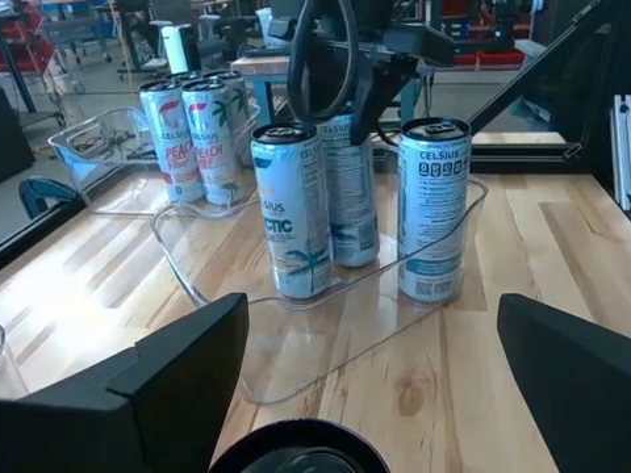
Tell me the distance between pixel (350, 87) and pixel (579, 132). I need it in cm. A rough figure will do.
About 48 centimeters, straight-line.
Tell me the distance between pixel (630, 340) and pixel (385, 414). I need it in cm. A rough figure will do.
About 25 centimeters, straight-line.
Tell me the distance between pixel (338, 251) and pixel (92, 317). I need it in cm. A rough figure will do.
About 25 centimeters, straight-line.
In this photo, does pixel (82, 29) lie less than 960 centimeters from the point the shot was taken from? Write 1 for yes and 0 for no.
1
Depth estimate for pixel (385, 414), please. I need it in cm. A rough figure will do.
Maybe 30 centimeters.
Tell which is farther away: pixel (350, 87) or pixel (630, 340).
That's pixel (350, 87).
